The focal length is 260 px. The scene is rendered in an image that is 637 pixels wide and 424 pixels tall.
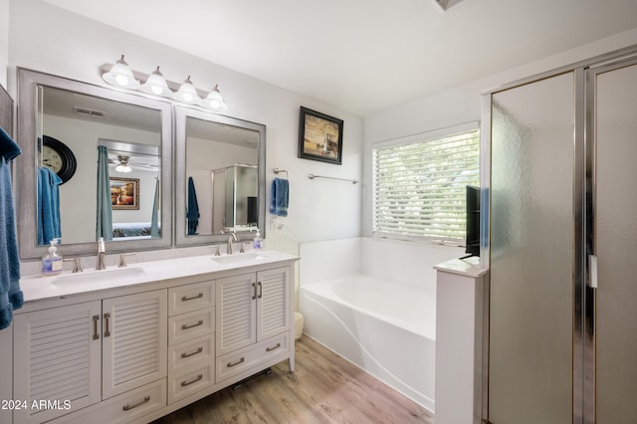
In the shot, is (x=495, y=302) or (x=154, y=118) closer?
(x=495, y=302)

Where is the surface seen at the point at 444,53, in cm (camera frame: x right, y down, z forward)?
(100, -126, 204)

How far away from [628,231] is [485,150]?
719 mm

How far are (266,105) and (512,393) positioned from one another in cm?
285

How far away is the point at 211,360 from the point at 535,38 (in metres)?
3.17

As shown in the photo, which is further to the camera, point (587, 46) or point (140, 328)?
point (587, 46)

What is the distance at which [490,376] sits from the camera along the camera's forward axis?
153 centimetres

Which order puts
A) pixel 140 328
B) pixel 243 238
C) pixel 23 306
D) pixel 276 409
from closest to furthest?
pixel 23 306 → pixel 140 328 → pixel 276 409 → pixel 243 238

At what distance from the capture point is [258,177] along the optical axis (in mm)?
2490

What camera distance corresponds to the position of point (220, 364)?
1702 millimetres

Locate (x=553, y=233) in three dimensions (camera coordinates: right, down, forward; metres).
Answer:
(1.22, 0.11, 1.33)

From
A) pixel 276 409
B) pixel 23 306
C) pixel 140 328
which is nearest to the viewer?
pixel 23 306

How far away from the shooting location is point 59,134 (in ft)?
5.20

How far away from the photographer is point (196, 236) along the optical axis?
2119 millimetres

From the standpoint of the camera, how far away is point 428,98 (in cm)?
282

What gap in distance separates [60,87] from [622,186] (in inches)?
120

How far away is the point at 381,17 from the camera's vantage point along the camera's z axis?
5.45ft

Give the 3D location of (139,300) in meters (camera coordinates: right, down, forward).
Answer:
(-0.98, 0.49, 1.41)

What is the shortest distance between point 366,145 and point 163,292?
114 inches

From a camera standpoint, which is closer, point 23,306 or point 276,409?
point 23,306

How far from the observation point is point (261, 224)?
99.0 inches

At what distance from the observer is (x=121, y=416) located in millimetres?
1373

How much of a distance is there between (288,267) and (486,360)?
143 cm
